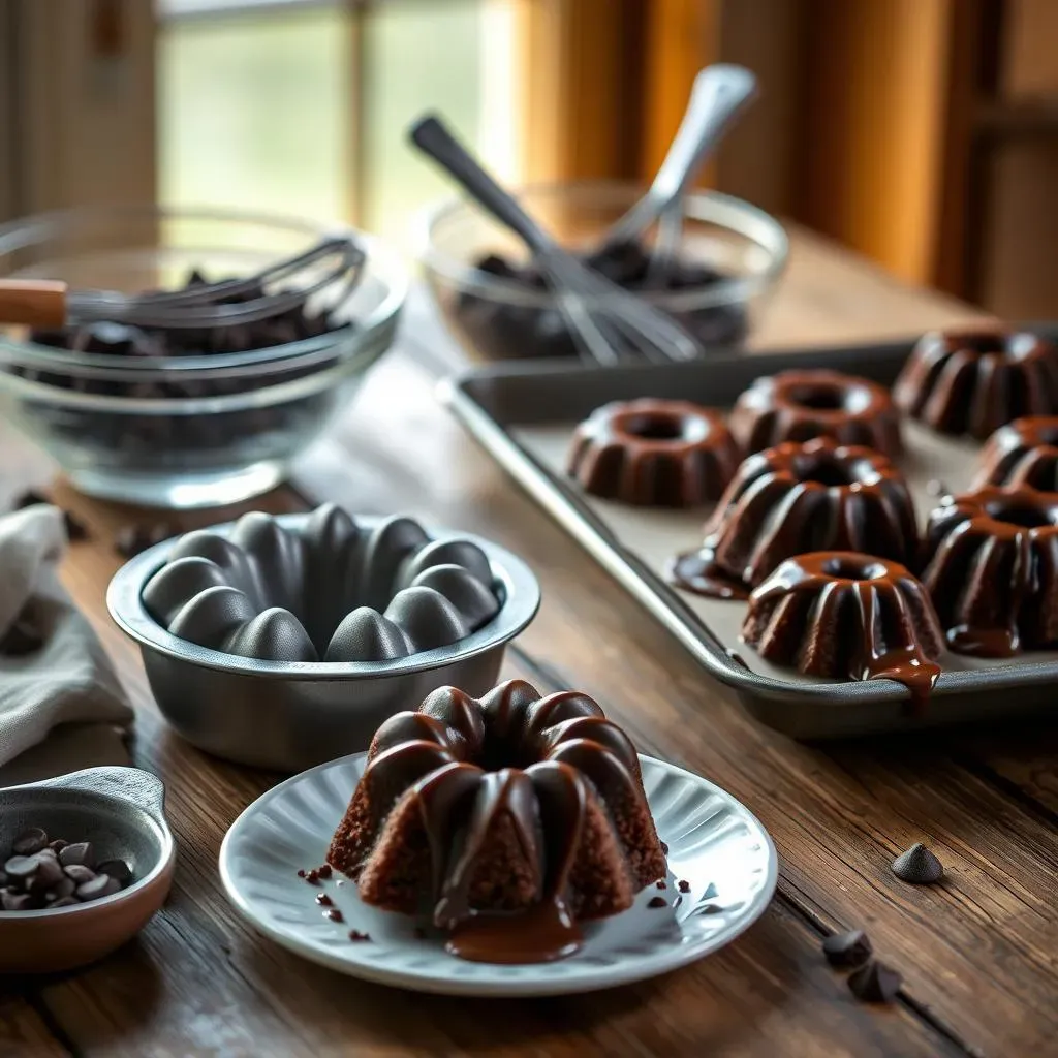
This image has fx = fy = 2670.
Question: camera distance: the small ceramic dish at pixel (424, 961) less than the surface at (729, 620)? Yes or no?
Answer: Yes

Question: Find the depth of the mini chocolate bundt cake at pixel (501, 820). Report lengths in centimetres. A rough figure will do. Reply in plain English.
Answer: About 79 cm from the camera.

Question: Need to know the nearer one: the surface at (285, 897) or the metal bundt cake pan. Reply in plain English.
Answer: I'd say the surface at (285, 897).

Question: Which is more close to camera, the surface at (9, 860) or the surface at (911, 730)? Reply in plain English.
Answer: The surface at (9, 860) is in front.

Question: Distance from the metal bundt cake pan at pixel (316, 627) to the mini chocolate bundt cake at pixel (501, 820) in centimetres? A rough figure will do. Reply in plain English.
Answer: My estimate is 20 cm.

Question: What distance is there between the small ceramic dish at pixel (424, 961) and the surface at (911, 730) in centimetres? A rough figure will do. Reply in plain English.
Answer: Estimated: 23 cm.

